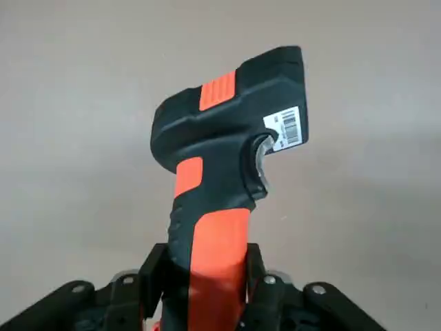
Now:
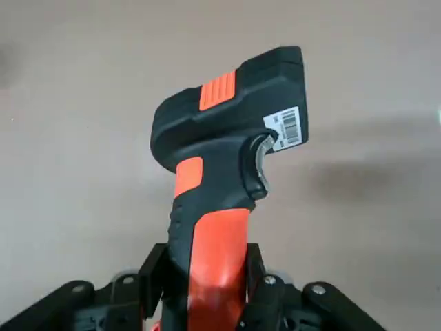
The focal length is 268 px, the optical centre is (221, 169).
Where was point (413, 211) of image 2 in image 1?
[420, 247]
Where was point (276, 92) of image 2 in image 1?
moved
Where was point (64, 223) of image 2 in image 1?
[55, 216]
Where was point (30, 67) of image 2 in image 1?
[11, 19]
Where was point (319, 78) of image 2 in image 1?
[361, 110]
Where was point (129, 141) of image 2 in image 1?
[143, 137]
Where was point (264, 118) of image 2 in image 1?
moved
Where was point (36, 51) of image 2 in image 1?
out of view
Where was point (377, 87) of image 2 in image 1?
[413, 129]
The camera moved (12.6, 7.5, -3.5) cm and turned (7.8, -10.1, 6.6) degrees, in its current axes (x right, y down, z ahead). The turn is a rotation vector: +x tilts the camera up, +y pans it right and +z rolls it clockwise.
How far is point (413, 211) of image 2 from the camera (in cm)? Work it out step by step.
In image 1: (420, 247)
Lens distortion: small
With the camera's turn undone = (420, 247) rotated by (-7.8, 10.1, -6.6) degrees = (532, 274)
Parallax in x = 532 − 413 = 119 px
Pixels from centre = 532 − 221 = 311 px
Depth = (focal length × move right − pixels from centre × move ahead) ÷ parallax = (268 × 12.6 − 311 × (-3.5)) ÷ 119 = (3376.8 − (-1088.5)) ÷ 119 = 4465.3 ÷ 119 = 37.5 cm
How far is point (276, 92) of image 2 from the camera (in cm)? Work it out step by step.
In image 1: it moved, so can't triangulate
Depth ≈ 12.9 cm
